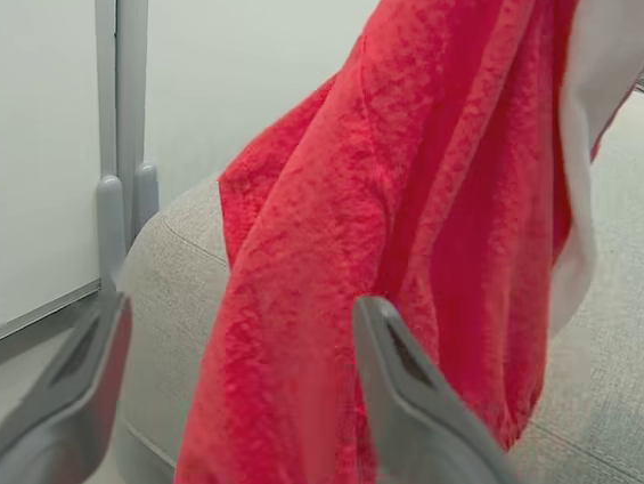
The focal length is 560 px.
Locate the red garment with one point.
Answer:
(396, 232)

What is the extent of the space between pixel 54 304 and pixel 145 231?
13.13 inches

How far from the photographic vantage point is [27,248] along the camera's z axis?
0.655 m

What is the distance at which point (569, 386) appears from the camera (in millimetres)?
354

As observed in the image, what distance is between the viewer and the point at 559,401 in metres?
0.348

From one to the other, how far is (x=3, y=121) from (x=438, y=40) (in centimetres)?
56.3

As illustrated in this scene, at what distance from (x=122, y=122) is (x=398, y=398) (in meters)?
0.725

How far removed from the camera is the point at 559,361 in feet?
1.202

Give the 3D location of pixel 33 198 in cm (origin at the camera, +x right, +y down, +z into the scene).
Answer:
(-35.1, -5.6, 63.9)

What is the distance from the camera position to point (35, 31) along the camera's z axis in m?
0.568

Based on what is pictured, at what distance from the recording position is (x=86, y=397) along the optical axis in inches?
2.92

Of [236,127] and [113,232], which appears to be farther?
[236,127]

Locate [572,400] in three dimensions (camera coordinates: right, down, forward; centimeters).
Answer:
(14.8, 9.4, 34.8)

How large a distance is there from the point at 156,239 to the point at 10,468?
42.1 centimetres

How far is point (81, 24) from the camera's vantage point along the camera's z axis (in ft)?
2.022

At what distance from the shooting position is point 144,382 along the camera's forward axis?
18.71 inches

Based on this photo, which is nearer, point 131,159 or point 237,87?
point 131,159
